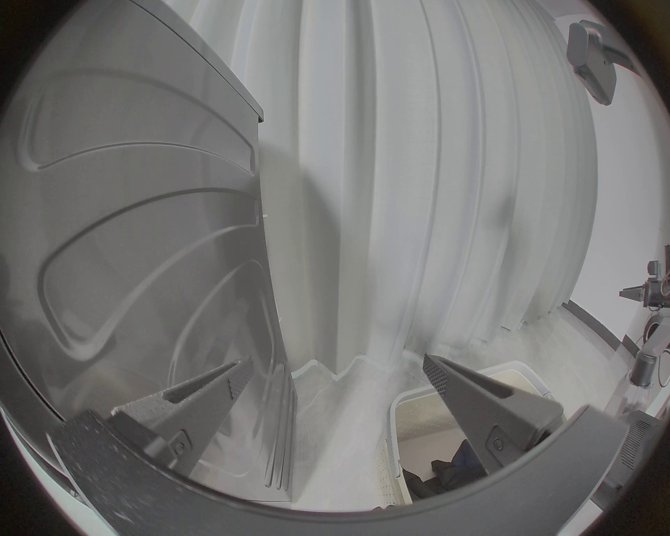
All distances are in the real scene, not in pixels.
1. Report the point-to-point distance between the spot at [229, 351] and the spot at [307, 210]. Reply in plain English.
~39.3 cm
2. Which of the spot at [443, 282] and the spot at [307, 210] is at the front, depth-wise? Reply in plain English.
The spot at [307, 210].
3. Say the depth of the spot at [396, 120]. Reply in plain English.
Its depth is about 38.9 cm.
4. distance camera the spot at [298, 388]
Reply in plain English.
That's 60.9 cm.
